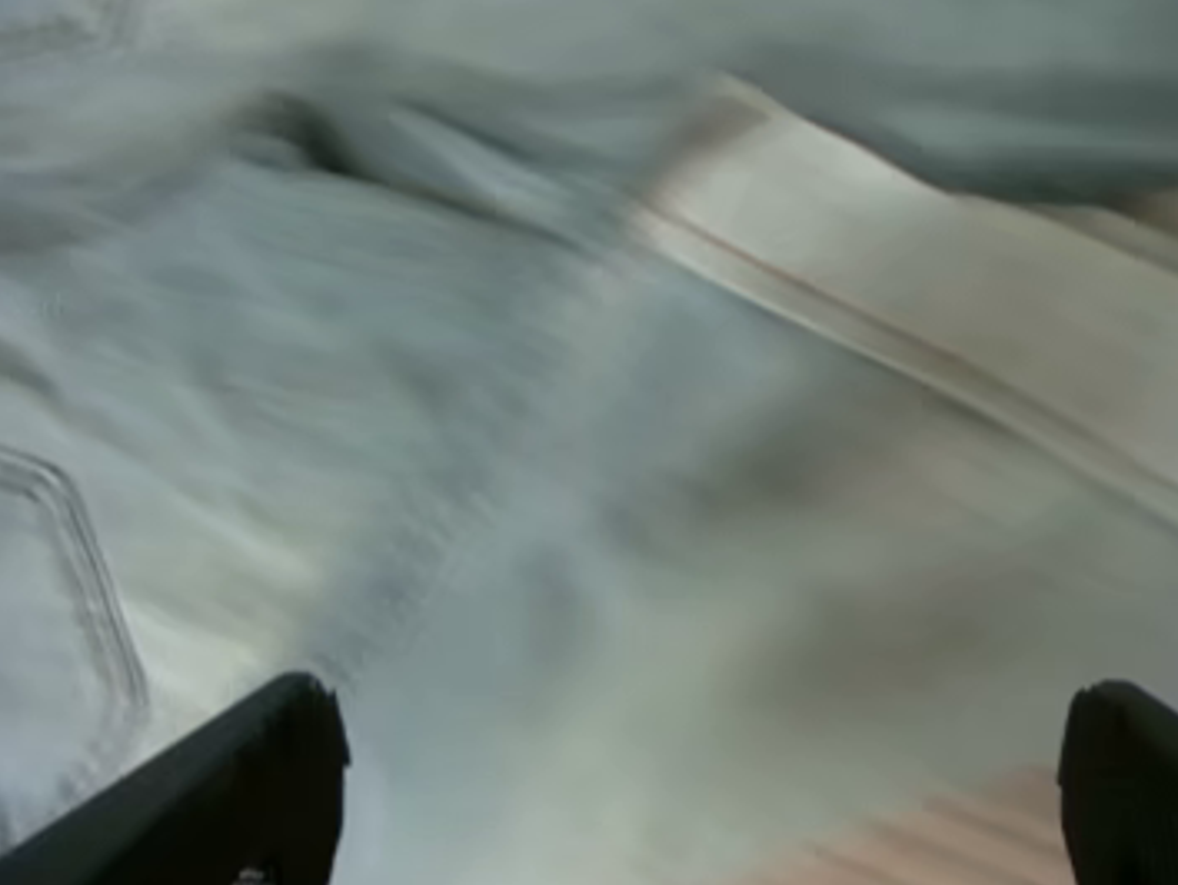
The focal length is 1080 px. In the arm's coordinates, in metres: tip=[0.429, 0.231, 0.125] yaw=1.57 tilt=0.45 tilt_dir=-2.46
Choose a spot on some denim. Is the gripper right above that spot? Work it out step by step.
Denim: pixel (217, 364)
Where the gripper would land: (892, 459)
Offset right in the image ≈ -0.171 m
Offset up in the image ≈ 0.014 m
Image right, in the arm's axes = (cos(yaw), sin(yaw)) = (cos(1.57), sin(1.57)) = (0.001, 1.000)
Image up, in the arm's axes = (-sin(yaw), cos(yaw)) = (-1.000, 0.001)
Move = offset right × image right + offset up × image up = -0.171 × (0.001, 1.000) + 0.014 × (-1.000, 0.001) = (-0.014, -0.171) m
New position = tip + move = (0.429, 0.231) + (-0.014, -0.171) = (0.415, 0.060) m
Length of the move = √((-0.014)² + (-0.171)²) = 0.172 m
Lined up (within 0.02 m)? 0.172 ≥ 0.02, so no
